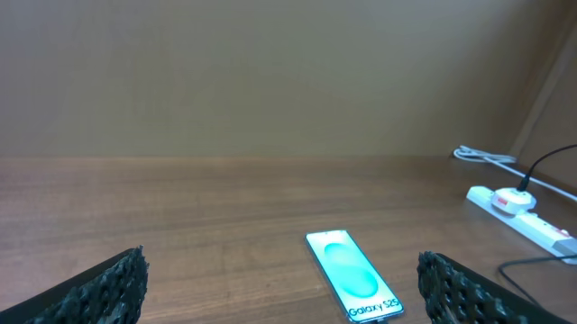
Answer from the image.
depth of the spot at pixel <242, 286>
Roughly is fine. 33 cm
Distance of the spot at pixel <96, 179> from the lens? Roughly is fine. 49 cm
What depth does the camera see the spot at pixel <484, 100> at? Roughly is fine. 83 cm
